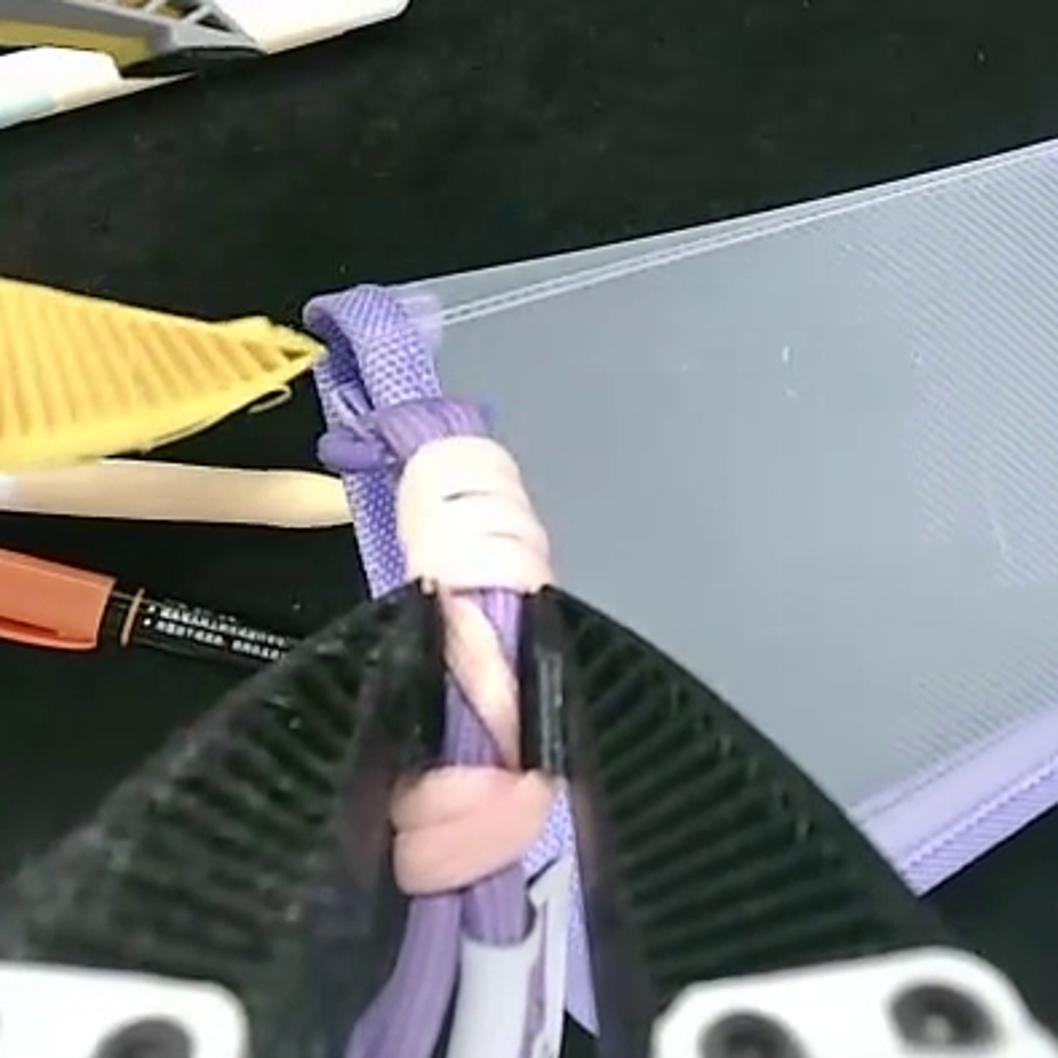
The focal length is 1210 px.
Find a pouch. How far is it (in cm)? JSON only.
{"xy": [890, 429], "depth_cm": 25.6}
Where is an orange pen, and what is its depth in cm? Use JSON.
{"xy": [9, 585], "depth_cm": 22.1}
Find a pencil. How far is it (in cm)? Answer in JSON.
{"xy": [143, 496], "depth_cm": 22.8}
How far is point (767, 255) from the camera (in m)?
0.264
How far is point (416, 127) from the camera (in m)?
0.250
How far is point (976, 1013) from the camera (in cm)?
7.7
